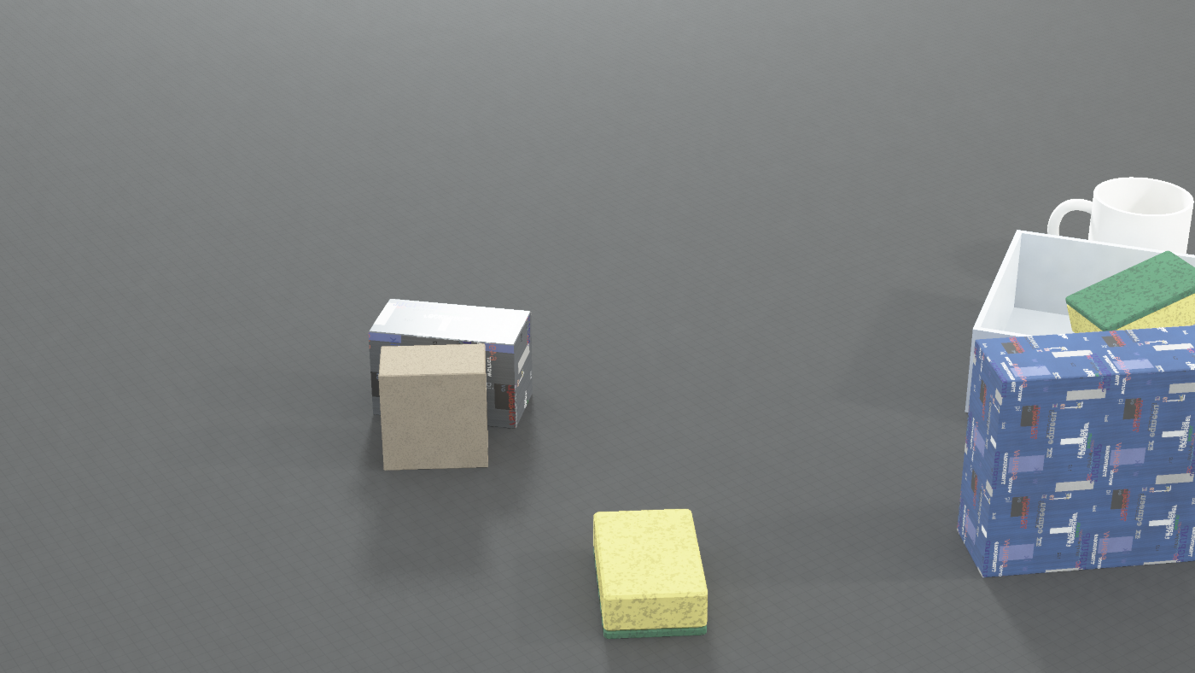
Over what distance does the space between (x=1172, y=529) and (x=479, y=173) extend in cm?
88.2

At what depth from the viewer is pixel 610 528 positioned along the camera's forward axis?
1419 mm

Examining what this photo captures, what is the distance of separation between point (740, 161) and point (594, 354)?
1.469 ft

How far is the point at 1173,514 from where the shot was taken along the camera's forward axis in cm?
142.1

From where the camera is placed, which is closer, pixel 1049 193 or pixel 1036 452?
pixel 1036 452

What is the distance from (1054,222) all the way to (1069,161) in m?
0.291

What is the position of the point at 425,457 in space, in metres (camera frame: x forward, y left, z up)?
(1.550, 0.131, -0.092)

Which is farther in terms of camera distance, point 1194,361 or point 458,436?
point 458,436

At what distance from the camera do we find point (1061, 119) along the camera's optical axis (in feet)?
7.215

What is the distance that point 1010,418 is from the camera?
1.366 meters

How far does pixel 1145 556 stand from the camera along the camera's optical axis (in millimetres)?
1435

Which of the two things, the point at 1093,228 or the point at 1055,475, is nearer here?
the point at 1055,475

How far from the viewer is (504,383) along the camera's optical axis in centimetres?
159.1

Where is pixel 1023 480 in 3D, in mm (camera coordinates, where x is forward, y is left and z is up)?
(1390, -291, -98)

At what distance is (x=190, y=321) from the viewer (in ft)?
5.827

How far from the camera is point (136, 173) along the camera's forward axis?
6.789 feet

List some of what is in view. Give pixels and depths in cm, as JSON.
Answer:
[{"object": "box", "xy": [434, 406], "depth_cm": 153.0}]

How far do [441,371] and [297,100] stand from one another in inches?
32.17
